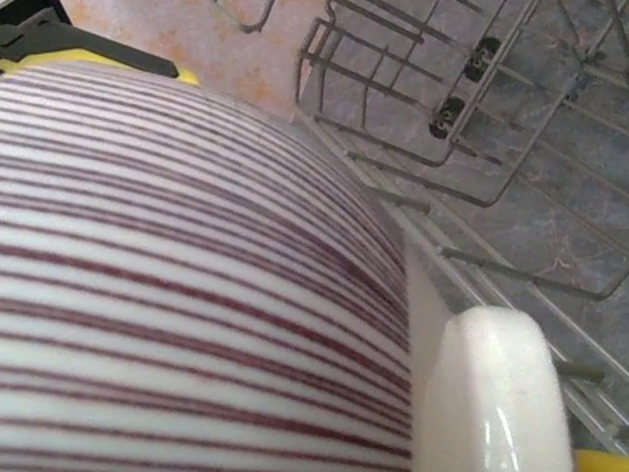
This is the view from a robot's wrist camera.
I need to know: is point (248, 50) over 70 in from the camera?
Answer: no
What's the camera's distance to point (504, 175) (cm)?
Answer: roughly 47.6 cm
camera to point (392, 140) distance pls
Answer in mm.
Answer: roughly 603 mm
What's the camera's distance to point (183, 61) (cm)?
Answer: roughly 78.7 cm
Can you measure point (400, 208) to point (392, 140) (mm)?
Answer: roughly 77 mm
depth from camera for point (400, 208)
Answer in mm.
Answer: roughly 566 mm
